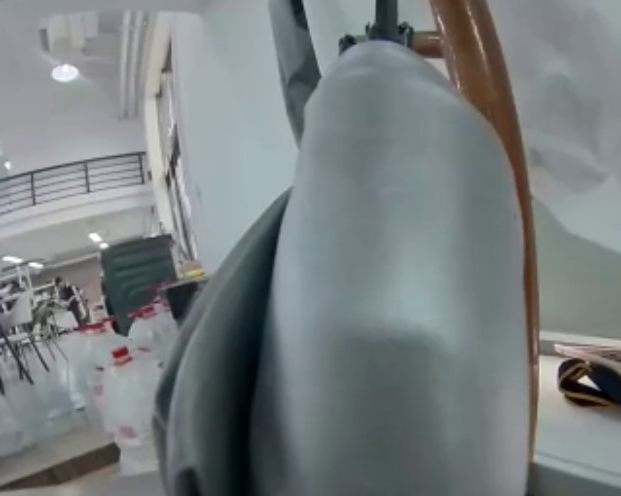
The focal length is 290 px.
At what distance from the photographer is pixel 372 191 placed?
6.6 cm

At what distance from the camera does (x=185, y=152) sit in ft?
9.01

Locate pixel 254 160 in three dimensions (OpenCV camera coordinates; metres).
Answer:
(-0.269, -0.412, 1.397)

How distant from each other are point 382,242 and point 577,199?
0.17 meters

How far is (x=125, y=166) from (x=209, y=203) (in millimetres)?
5033

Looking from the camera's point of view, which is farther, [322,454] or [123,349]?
[123,349]

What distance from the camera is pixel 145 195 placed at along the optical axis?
604.0 cm

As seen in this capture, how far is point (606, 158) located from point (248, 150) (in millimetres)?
1463

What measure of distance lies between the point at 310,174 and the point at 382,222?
0.02m

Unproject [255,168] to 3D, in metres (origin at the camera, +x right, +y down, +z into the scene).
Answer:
(-0.256, -0.370, 1.382)

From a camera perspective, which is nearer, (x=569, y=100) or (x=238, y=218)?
(x=569, y=100)

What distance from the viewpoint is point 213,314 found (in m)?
0.07

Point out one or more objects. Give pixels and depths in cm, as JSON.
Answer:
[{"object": "umbrella", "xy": [368, 341], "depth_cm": 5.4}]

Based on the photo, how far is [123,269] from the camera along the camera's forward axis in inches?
71.61

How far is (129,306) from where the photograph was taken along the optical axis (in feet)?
5.74

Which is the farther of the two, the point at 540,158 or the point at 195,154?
the point at 195,154

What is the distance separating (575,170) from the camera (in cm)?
13.6

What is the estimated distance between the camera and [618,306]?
1.355ft
